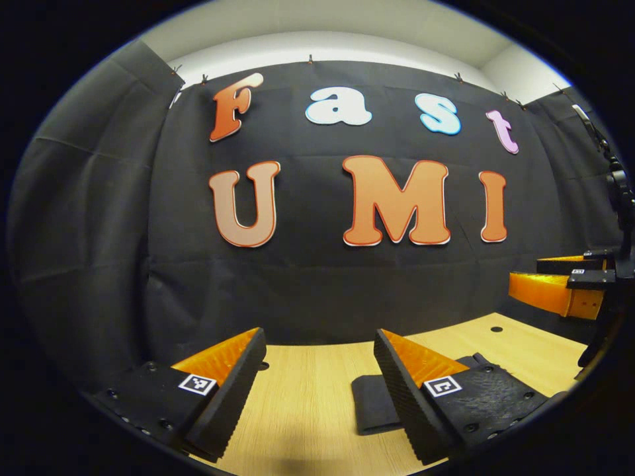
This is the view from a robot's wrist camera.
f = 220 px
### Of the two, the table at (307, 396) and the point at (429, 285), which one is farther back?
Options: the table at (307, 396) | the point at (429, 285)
the point at (429, 285)

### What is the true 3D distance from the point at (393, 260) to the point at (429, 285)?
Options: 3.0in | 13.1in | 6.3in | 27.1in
6.3in

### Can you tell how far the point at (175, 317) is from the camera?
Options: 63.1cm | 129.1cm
63.1cm

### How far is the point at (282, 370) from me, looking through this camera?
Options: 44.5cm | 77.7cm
44.5cm

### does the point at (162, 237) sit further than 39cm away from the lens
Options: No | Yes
Yes

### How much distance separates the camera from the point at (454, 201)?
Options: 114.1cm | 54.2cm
54.2cm

